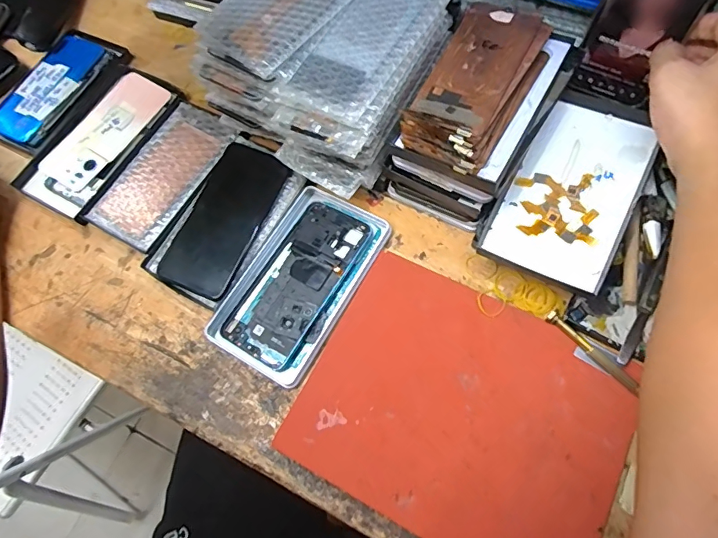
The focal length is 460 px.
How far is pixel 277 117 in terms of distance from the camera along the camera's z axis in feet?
1.341

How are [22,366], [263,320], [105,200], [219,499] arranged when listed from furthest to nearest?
[22,366], [219,499], [105,200], [263,320]

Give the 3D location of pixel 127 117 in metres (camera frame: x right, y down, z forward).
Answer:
(-0.266, -0.175, 0.534)

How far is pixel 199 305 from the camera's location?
17.70 inches

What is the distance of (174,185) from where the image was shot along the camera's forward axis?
1.588 ft

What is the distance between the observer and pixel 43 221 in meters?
0.501

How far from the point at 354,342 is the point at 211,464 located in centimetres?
31.6

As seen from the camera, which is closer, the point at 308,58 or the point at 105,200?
the point at 308,58

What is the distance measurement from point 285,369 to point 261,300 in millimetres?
73

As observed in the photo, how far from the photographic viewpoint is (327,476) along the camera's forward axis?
0.377 m

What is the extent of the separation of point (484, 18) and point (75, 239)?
1.528 feet

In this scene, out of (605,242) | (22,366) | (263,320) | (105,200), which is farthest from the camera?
(22,366)

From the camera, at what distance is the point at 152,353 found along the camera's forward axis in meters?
0.432

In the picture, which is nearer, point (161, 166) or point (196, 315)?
point (196, 315)

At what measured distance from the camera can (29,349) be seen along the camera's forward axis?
77.0cm

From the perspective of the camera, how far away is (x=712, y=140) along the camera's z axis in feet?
1.049

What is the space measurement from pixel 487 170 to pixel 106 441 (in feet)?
3.452

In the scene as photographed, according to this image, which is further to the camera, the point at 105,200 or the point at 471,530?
the point at 105,200

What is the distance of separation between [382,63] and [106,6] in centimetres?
46.8

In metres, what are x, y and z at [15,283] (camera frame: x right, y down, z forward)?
(-0.350, 0.015, 0.471)

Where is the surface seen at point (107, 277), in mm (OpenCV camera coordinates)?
(-255, 9, 468)

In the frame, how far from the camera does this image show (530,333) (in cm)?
40.6

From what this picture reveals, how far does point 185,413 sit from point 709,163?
45.0cm
